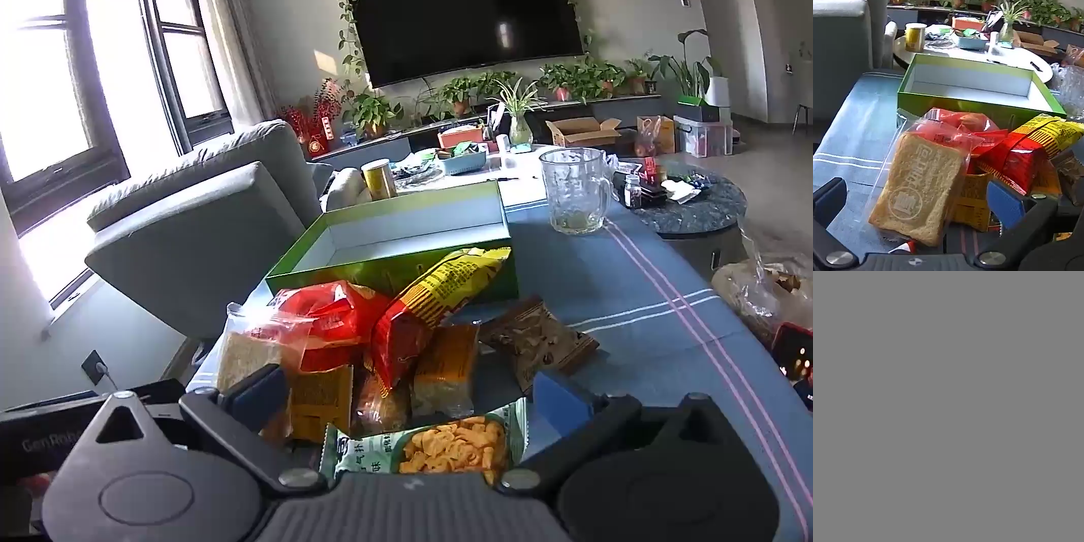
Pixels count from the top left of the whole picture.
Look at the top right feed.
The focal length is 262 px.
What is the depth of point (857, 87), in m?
0.545
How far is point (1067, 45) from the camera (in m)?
2.480
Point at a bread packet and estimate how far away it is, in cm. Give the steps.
Location: (920, 188)
Endpoints: (890, 167), (959, 194)
Span in pixels = sqrt((959 - 890)^2 + (194 - 167)^2) = 74 px
Actual span ≈ 7.6 cm
Depth = focal length * actual span / span in pixels = 262 * 7.6 / 74 = 26.9 cm
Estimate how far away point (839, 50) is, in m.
0.641
